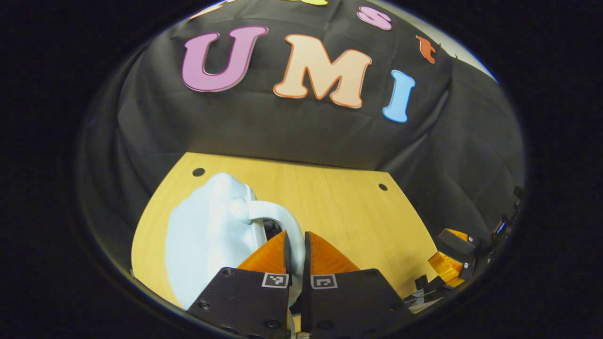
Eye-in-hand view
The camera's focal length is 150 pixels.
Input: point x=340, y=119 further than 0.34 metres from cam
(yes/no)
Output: yes
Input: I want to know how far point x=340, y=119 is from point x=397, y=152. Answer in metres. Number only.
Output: 0.41
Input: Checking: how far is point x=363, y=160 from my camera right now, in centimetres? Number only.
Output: 71
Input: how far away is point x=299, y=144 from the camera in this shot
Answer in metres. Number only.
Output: 0.60
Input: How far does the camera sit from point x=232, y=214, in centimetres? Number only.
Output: 14
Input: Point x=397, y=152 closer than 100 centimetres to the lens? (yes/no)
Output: yes
